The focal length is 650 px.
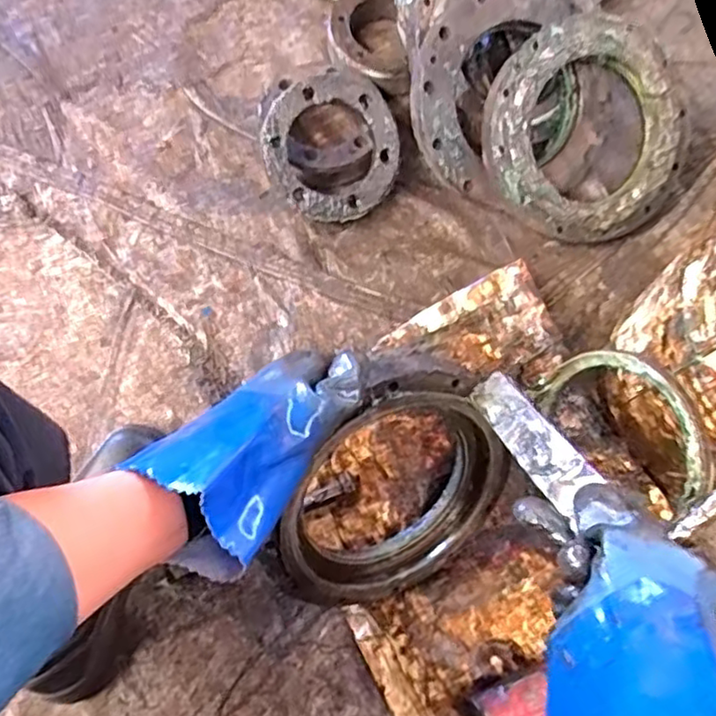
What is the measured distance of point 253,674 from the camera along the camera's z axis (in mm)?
625

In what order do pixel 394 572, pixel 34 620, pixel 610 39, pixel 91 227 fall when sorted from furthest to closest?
pixel 91 227
pixel 610 39
pixel 394 572
pixel 34 620

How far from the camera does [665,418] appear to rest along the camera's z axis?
1.963ft

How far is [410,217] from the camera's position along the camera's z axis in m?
0.794

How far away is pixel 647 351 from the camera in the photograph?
23.98 inches

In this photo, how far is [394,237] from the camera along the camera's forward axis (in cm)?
78.4

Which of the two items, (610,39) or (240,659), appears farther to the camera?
(610,39)

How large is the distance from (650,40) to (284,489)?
0.646 m

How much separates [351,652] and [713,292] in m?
0.458

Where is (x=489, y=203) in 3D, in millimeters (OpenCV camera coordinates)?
(155, -182, 772)

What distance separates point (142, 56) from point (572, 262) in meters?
0.630

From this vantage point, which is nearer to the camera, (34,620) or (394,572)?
(34,620)

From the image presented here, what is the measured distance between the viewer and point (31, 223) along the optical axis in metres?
0.799

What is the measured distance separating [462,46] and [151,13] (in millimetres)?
467

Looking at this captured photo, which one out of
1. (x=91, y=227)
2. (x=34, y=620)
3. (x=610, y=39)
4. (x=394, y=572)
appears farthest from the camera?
(x=91, y=227)

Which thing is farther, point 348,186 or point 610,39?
point 348,186

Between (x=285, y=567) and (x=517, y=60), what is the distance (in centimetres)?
56.8

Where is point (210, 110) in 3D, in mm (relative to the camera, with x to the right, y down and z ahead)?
(-192, -320, 842)

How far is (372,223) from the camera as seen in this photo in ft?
2.597

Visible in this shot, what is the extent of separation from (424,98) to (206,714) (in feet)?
2.177

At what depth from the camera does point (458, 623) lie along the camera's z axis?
0.629m

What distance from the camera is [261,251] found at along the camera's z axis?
780 millimetres

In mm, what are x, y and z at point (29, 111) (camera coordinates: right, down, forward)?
(-433, -325, 855)
